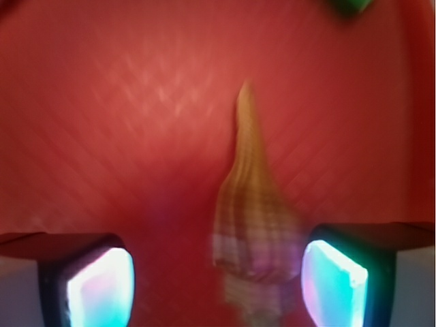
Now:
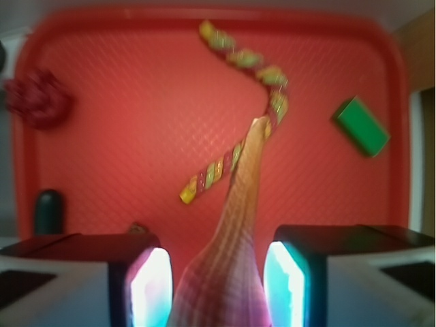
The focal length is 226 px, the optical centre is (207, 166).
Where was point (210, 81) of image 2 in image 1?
out of view
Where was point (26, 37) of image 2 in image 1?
out of view
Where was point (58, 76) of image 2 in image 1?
out of view
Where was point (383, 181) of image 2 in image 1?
[396, 98]
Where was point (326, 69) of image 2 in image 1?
out of view
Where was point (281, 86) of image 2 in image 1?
out of view
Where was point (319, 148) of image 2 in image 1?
out of view
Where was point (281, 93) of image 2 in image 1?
out of view
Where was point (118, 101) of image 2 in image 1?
out of view
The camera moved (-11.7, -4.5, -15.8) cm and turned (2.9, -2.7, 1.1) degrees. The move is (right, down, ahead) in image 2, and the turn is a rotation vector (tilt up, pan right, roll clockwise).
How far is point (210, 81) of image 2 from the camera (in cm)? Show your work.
In image 1: out of view, so can't triangulate
Depth ~ 22.7 cm
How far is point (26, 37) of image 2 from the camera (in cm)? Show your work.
In image 1: out of view, so can't triangulate
Depth ~ 20.3 cm
